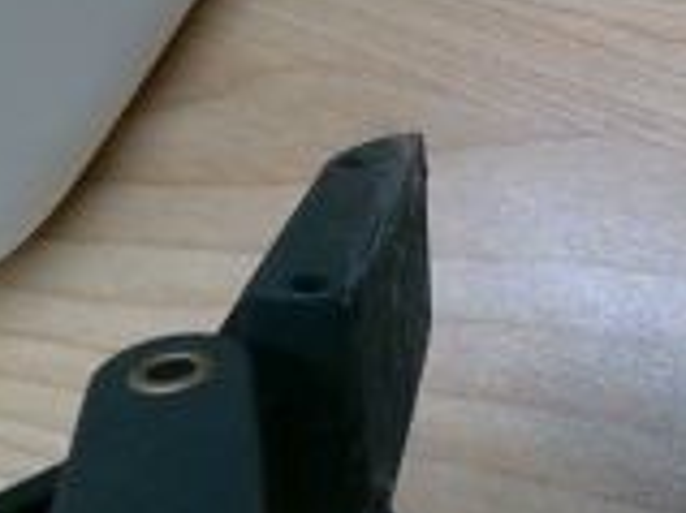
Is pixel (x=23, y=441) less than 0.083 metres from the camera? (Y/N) N.
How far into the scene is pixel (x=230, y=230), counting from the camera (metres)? 0.154 metres.
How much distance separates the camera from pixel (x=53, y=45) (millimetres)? 140 millimetres.
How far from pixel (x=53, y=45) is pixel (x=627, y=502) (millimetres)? 100 millimetres.
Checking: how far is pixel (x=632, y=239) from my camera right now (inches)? 5.2 inches.
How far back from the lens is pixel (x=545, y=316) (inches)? 5.2 inches.
